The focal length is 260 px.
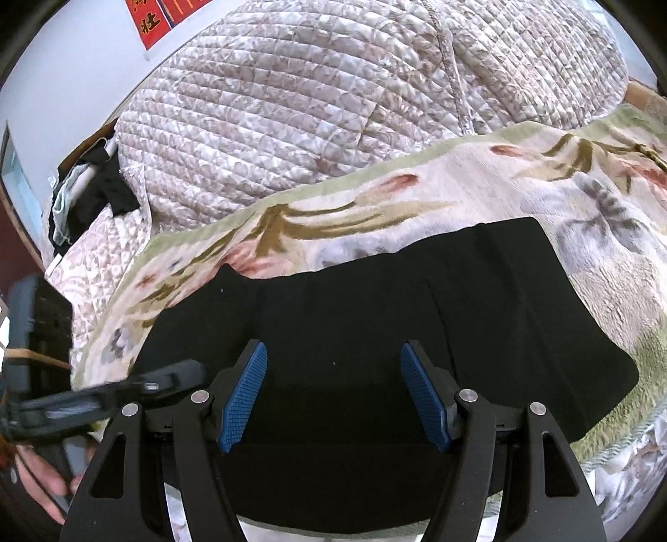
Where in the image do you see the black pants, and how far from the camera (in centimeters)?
[375,292], 18.3 centimeters

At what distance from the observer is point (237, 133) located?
1.468 ft

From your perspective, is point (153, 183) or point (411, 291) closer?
point (411, 291)

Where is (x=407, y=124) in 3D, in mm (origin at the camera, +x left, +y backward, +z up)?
(-143, -408, 296)

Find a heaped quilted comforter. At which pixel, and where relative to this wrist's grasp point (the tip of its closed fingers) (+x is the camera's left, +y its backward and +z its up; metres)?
(291, 104), offset (0.078, -0.275, 0.372)

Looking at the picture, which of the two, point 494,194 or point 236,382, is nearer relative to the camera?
point 236,382

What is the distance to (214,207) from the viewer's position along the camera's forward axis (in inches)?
20.62

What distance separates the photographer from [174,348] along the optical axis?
22.2 cm

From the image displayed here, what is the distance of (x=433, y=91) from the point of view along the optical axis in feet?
1.152

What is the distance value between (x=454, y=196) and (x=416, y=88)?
26.4 centimetres

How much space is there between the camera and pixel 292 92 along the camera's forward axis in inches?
15.24

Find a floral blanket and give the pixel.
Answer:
(584,208)

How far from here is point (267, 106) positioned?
41.4 cm

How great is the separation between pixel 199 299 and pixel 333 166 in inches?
13.63

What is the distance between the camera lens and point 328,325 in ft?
0.575

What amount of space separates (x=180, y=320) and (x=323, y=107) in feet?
1.362

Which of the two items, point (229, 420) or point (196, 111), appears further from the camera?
point (196, 111)

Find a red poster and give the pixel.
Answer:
[150, 21]

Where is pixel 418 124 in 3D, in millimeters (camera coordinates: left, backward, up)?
(-167, -407, 298)

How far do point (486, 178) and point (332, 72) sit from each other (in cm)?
31.5

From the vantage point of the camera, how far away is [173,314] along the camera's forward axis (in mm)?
270
